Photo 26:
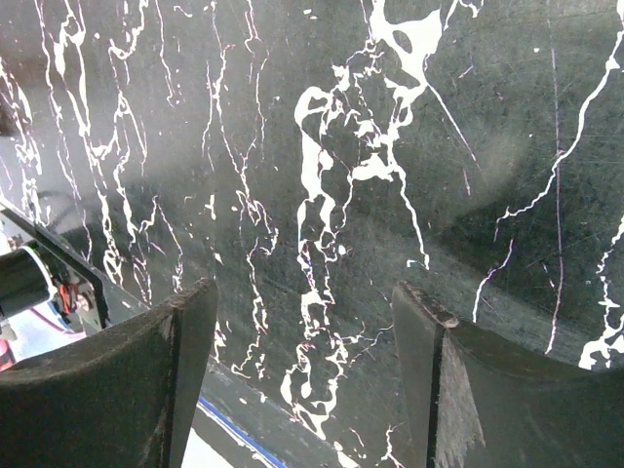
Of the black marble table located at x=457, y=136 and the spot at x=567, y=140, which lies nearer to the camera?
the spot at x=567, y=140
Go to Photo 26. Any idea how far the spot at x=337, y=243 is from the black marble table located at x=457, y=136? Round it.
about 3 inches
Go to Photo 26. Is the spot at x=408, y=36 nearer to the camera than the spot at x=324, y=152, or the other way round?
the spot at x=408, y=36
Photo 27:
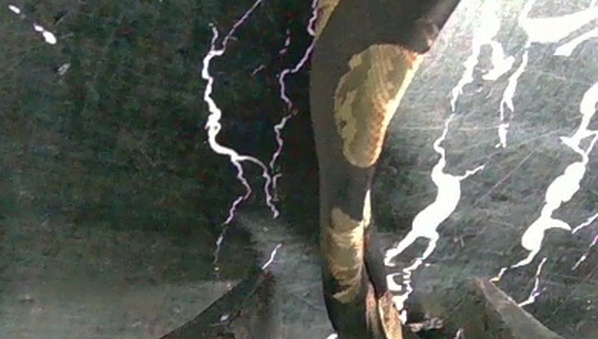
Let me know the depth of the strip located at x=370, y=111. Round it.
about 4 inches
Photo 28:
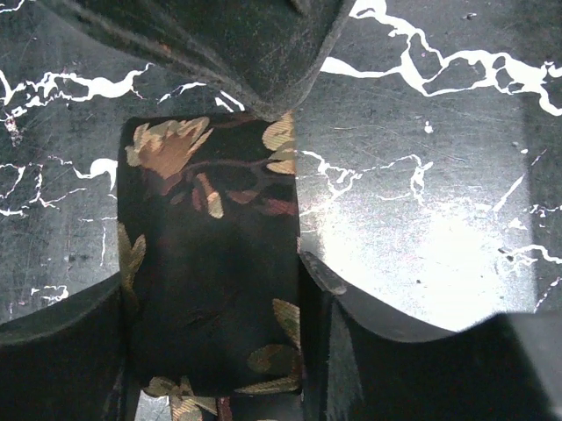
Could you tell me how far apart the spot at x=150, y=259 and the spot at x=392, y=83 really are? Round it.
about 5 inches
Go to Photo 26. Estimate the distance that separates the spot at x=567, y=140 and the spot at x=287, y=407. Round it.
about 9 inches
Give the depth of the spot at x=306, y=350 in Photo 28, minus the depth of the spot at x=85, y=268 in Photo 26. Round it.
-12 inches
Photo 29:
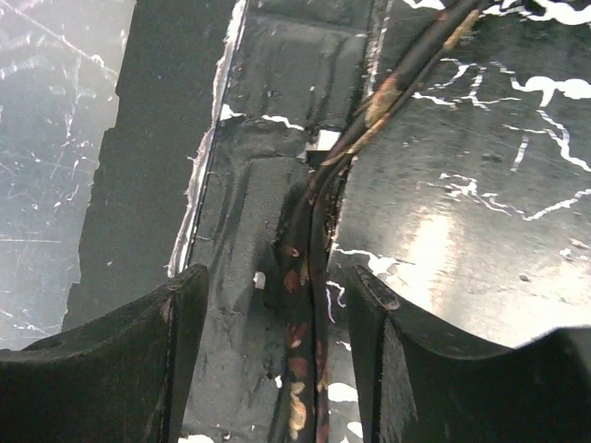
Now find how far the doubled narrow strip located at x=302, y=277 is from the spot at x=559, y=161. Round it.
about 5 inches
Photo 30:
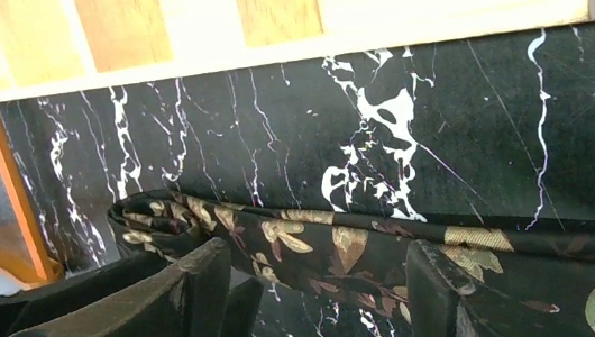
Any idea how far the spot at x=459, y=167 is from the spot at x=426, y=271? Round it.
about 3 inches
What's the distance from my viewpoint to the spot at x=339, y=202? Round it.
about 9 inches
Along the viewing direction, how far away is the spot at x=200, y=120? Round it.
about 12 inches
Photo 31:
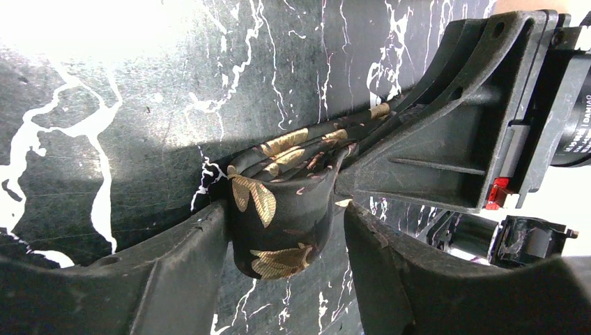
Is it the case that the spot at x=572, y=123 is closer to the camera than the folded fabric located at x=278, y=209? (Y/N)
N
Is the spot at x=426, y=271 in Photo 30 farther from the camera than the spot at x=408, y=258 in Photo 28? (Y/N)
N
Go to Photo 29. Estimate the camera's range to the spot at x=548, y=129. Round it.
about 7 inches
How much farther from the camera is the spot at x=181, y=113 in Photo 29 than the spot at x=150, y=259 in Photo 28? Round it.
4 inches
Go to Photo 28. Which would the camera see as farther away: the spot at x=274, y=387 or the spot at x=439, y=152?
the spot at x=439, y=152
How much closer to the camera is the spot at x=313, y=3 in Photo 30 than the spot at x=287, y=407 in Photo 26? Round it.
3 inches
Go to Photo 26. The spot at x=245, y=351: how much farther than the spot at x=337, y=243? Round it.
about 3 inches
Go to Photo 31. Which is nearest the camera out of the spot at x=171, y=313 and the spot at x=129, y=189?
the spot at x=171, y=313
